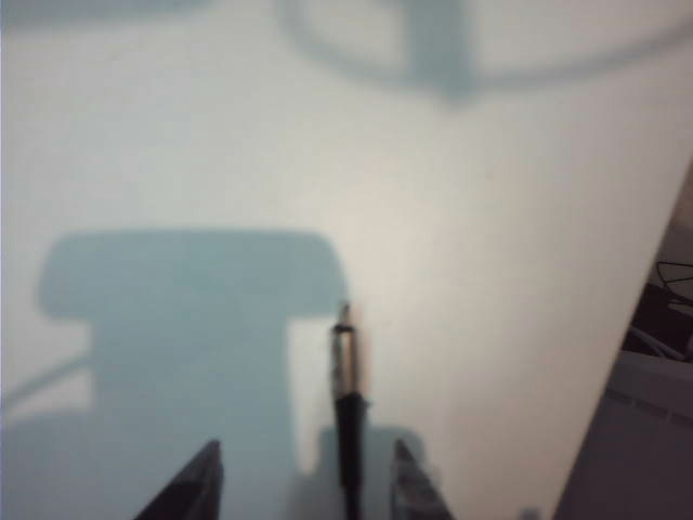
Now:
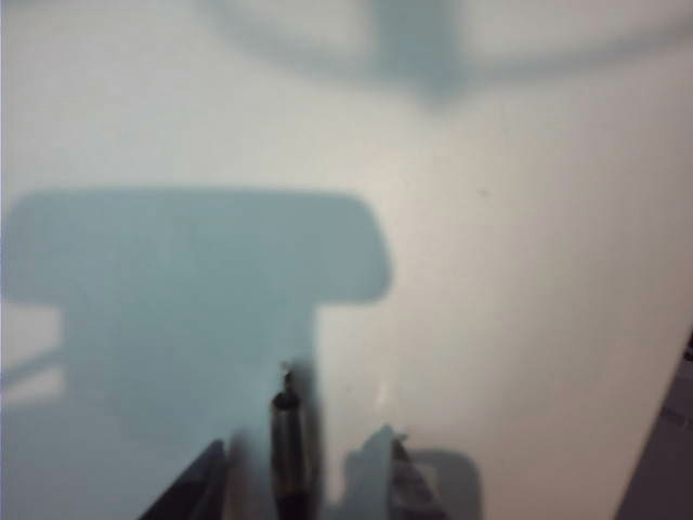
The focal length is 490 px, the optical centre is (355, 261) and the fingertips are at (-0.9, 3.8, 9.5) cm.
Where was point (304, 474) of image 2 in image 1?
[359, 380]
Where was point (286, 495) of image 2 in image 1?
[343, 396]
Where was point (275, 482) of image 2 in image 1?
[335, 387]
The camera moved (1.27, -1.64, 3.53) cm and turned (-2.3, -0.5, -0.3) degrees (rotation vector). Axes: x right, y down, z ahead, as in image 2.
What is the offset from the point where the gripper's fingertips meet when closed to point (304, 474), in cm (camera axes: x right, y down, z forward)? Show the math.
In image 1: (359, 380)
Lens distortion: small
Corrected for the turn = (359, 380) rotated by (2.3, 0.5, 0.3) degrees = (363, 359)
Disparity in y = 359 - 474 = -115 px
Pixels from centre = 359 - 261 = 98 px
Depth = (focal length * move down - pixels from centre * move ahead) / disparity = (490 * (-1.64) - 98 * 3.53) / (-115) = (-803.6 - 345.94) / (-115) = -1149.54 / (-115) = 10.0 cm
Right of the camera = (x - centre x) * depth / focal length = (304 - 355) * 10.0 / 490 = -1.0 cm
Down from the camera = (y - centre y) * depth / focal length = (474 - 261) * 10.0 / 490 = 4.3 cm
Offset = (right, down, depth) - fingertips = (-1.0, 4.3, 10.0) - (-0.9, 3.8, 9.5) = (-0.1, 0.5, 0.5) cm
Would the fingertips close on that exact spot? yes
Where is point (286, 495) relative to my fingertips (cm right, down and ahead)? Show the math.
In image 1: (343, 396)
Lens distortion: small
Corrected for the turn = (343, 396) rotated by (2.3, 0.5, 0.3) degrees = (347, 375)
Disparity in y = 375 - 495 = -120 px
Pixels from centre = 375 - 261 = 114 px
Depth = (focal length * move down - pixels from centre * move ahead) / disparity = (490 * (-1.64) - 114 * 3.53) / (-120) = (-803.6 - 402.42) / (-120) = -1206.02 / (-120) = 10.1 cm
Right of the camera = (x - centre x) * depth / focal length = (286 - 355) * 10.1 / 490 = -1.4 cm
Down from the camera = (y - centre y) * depth / focal length = (495 - 261) * 10.1 / 490 = 4.8 cm
Offset = (right, down, depth) - fingertips = (-1.4, 4.8, 10.1) - (-0.9, 3.8, 9.5) = (-0.5, 1.0, 0.6) cm
Would the fingertips close on that exact spot? maybe
